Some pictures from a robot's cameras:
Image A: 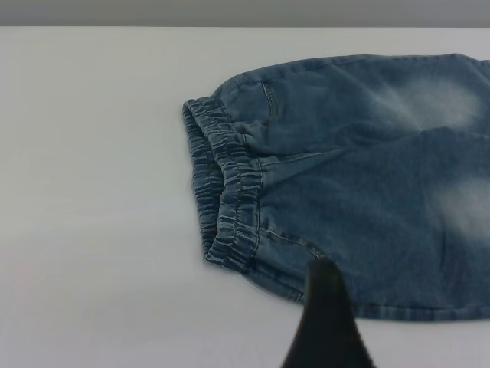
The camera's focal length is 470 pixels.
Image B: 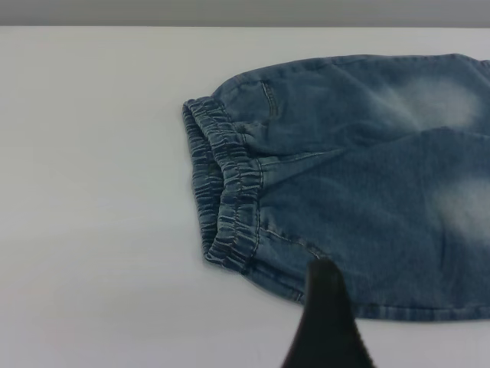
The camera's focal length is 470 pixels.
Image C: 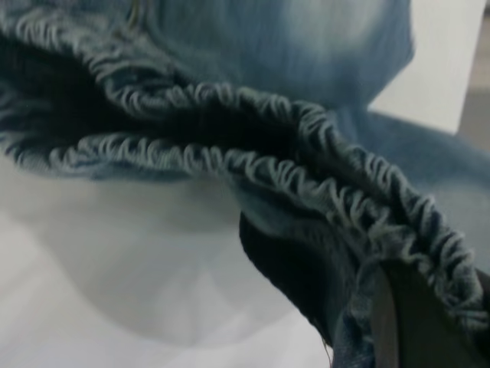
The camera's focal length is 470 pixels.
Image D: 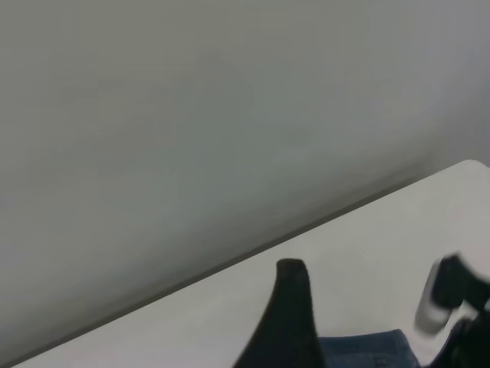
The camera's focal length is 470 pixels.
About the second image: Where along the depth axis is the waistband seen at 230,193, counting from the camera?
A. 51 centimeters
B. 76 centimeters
A. 51 centimeters
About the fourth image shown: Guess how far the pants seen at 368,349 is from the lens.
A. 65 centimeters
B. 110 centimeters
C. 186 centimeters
A. 65 centimeters
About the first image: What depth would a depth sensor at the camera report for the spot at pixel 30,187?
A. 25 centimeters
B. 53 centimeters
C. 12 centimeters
B. 53 centimeters
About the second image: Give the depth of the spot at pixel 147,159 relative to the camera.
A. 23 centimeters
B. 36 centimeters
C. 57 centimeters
C. 57 centimeters
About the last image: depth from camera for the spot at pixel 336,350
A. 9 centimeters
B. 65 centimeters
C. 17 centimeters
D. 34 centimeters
B. 65 centimeters
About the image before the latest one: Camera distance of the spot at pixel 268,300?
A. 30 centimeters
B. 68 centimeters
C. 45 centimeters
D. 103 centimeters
C. 45 centimeters
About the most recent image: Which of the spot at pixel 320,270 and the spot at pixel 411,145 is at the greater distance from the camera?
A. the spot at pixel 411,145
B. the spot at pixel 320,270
A. the spot at pixel 411,145
